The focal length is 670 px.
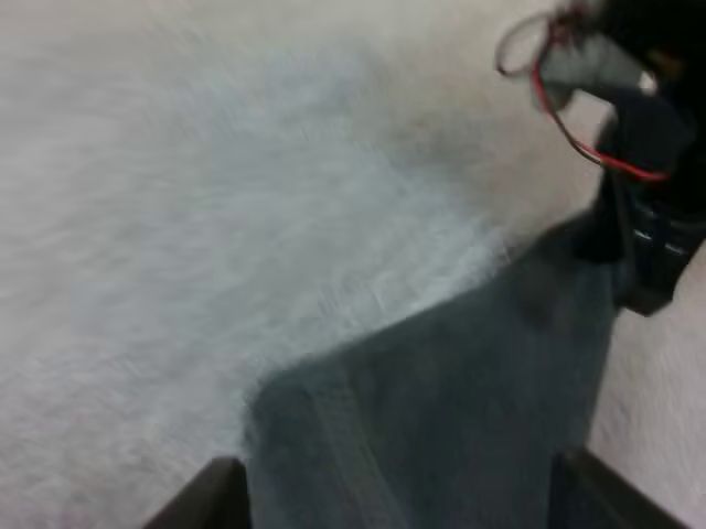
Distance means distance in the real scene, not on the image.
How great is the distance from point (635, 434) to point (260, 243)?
230 mm

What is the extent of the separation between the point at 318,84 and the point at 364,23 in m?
0.07

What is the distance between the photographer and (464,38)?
1.527 feet

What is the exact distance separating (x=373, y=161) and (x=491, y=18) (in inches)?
6.74

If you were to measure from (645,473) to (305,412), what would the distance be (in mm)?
202

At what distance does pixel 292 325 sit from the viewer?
334 mm

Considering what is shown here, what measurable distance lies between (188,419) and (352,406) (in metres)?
0.07

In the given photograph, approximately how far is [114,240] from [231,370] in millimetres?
81

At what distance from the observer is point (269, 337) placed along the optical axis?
0.33m

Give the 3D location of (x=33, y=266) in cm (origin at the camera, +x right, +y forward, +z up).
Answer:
(-14.6, 29.6, 0.4)

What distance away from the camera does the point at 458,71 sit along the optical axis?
1.480ft

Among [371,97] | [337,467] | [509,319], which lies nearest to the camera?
[337,467]

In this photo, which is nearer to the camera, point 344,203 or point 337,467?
point 337,467

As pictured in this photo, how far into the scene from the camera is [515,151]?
0.44m

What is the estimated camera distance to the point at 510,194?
424 millimetres

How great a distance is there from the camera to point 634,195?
0.876 feet

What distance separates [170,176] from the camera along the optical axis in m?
0.34

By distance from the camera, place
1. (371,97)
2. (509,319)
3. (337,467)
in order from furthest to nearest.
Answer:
(371,97), (509,319), (337,467)

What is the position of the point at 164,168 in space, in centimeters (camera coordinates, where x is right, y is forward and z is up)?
(-10.2, 33.8, 5.4)

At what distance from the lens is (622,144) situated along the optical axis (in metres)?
0.26

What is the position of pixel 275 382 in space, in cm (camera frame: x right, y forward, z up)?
(-4.3, 31.3, -5.0)

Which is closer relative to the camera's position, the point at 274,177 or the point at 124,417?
the point at 124,417
